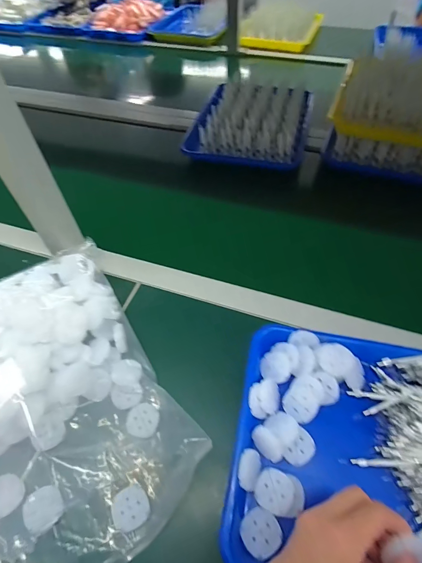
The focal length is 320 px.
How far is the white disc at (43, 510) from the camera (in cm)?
32.2
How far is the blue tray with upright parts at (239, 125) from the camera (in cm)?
70.1
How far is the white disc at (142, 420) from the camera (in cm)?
36.7
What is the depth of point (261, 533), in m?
0.297
